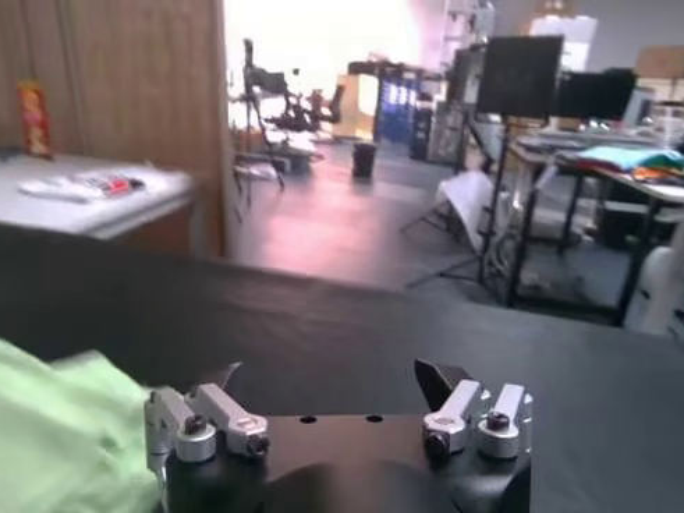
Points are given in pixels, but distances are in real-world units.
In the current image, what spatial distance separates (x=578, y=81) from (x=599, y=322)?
6.856 ft

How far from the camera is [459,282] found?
2.633 metres

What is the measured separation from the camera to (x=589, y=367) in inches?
18.83

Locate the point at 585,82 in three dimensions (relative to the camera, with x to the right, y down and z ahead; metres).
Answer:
(1.788, -1.277, 3.511)

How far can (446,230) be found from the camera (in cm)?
355.3

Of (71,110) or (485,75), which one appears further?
(485,75)

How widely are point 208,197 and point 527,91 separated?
1454 mm

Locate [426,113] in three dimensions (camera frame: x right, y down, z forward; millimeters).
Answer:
(1153, -1963, 6432)

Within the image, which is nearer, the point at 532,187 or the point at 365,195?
the point at 532,187

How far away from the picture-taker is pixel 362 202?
4.226 metres

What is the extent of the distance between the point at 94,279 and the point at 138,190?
48.7 cm

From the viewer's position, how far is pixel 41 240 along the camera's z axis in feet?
2.275

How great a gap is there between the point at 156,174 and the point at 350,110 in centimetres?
558.3

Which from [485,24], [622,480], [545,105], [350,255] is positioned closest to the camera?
[622,480]

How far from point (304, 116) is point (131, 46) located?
15.869 ft

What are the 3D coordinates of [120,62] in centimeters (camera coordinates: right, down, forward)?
(-69.3, -60.7, 138.7)

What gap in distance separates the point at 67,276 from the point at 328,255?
7.944 feet

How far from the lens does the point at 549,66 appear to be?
1.912 meters

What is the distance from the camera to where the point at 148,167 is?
1202 millimetres

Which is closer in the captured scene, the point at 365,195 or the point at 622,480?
the point at 622,480

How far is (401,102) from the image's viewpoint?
21.755ft

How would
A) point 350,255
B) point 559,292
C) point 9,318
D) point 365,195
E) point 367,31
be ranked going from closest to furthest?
point 9,318 → point 559,292 → point 350,255 → point 365,195 → point 367,31

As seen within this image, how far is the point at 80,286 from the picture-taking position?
1.837ft
